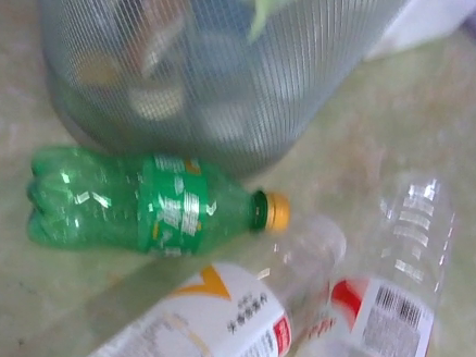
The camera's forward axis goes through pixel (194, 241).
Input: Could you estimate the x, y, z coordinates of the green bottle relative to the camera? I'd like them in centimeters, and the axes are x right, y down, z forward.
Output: (-2.0, -2.1, 23.9)
